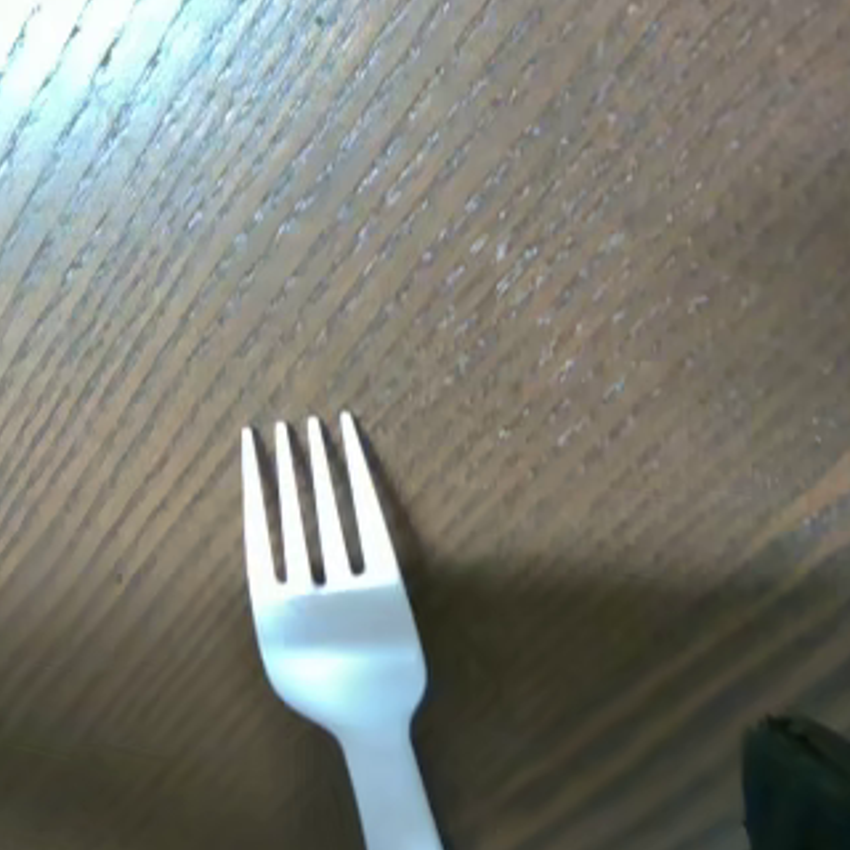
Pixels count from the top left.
Input: Is the white plastic fork within a radius of 2 cm around the gripper fingertips? Return a boolean.
Output: False
